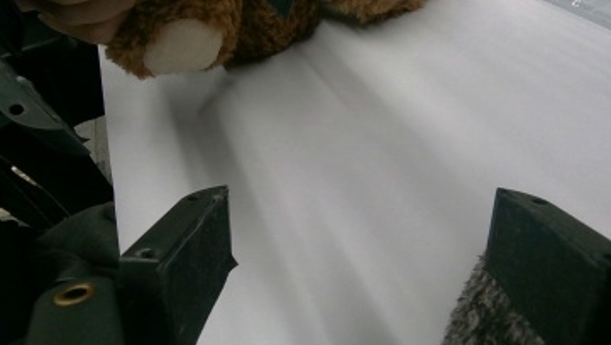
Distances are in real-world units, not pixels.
**How far are the spot at (401, 131) and the spot at (170, 301) from each other? Roughly is fine. Write numbers in words.**
Sixteen centimetres

**Which sits further from the lens, the spot at (405, 181) or the spot at (344, 80)?**
The spot at (344, 80)

**Distance of the spot at (170, 301) from the lens? Roughly is fine. Write numbers in words.**
Seven centimetres

**In this picture, how far from the camera is the spot at (401, 131)? Roughly is fine. Write numbers in words.**
Twenty centimetres

**What depth would a depth sensor at the camera report for the spot at (579, 110)? Roughly is fine. Write numbers in words.**
Seventeen centimetres

**What is the true 3D distance from the spot at (550, 54) to the spot at (405, 181)? Roughly is fine. Write numbers in words.**
Eleven centimetres

**Say which is more distant from the camera: the spot at (51, 242) or the spot at (550, 54).**
The spot at (51, 242)

**Calculate the distance from the spot at (51, 242) to the spot at (344, 80). Roughly is fine. Write numbers in words.**
Thirty centimetres

